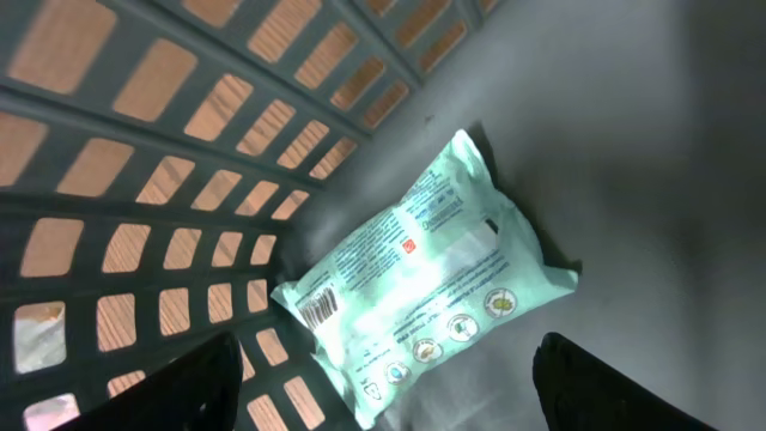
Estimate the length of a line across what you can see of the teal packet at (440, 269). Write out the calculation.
Physical size ~ 12.2 cm
Edges: (320, 363), (517, 210)
Apparent size = sqrt((517 - 320)**2 + (363 - 210)**2) = 249 px
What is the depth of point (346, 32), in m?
0.137
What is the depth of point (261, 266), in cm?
20.5
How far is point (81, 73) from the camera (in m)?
0.097
